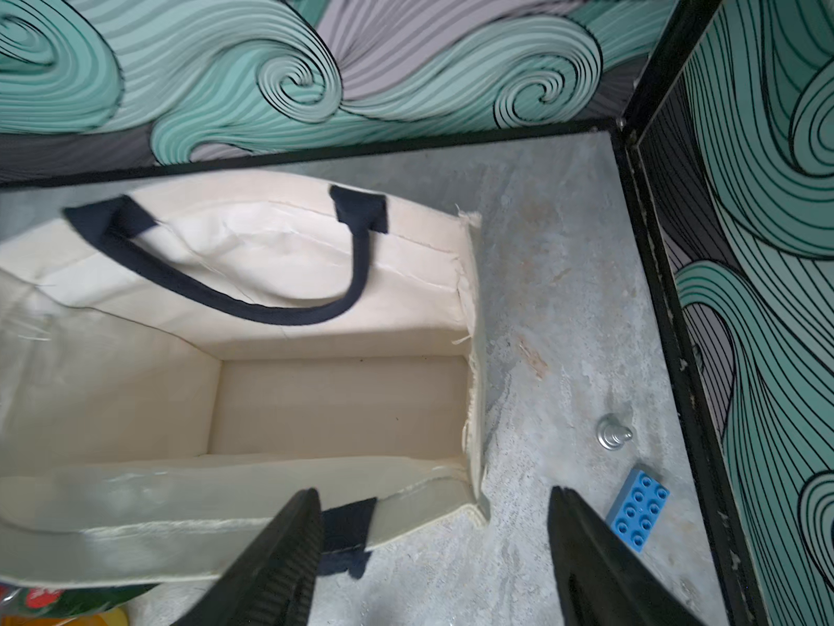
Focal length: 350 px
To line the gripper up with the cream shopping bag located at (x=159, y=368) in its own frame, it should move 26.7 cm left and 11.4 cm down.
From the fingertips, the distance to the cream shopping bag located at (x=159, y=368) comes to 36.4 cm.
